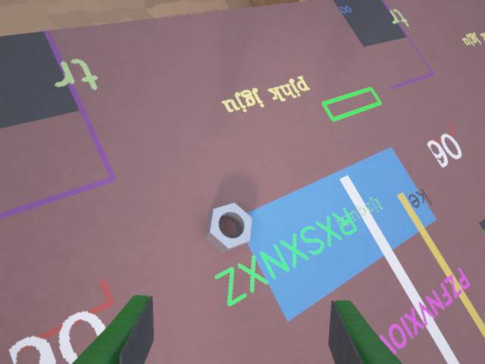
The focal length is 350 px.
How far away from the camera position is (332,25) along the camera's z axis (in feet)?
1.151

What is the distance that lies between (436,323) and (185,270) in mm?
192

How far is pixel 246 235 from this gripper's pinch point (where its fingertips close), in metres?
0.091

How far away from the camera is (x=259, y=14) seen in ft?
1.045

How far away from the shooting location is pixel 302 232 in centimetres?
25.0

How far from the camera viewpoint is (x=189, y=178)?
0.234 meters

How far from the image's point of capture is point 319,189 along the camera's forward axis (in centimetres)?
26.9

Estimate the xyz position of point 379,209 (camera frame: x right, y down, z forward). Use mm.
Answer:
(110, 22, 284)

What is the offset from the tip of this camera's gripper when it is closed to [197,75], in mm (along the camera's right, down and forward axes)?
(-34, -130, 139)

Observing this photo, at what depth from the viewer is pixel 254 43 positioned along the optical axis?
0.302 metres

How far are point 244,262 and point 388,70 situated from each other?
254 millimetres

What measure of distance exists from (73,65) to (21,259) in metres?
0.128

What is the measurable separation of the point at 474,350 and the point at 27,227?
314mm

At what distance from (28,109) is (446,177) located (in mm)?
340

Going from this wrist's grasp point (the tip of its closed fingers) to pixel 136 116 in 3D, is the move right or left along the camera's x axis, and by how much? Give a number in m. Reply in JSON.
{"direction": "left", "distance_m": 0.070}

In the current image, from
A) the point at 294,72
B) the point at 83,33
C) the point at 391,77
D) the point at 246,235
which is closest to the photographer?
the point at 246,235

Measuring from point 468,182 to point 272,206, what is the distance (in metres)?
0.213

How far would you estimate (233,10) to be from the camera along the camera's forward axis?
30.8 cm

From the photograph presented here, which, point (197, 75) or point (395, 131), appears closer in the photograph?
point (197, 75)

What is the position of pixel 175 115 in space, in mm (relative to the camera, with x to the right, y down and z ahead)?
(-47, -47, 248)

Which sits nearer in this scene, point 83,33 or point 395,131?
point 83,33

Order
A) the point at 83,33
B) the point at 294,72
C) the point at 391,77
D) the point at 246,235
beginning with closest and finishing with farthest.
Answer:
the point at 246,235
the point at 83,33
the point at 294,72
the point at 391,77

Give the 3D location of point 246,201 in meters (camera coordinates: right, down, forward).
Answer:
(0.002, 0.013, 0.242)

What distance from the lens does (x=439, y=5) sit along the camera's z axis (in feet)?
1.463

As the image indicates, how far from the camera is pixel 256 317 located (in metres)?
0.215

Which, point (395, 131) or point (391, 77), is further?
point (391, 77)
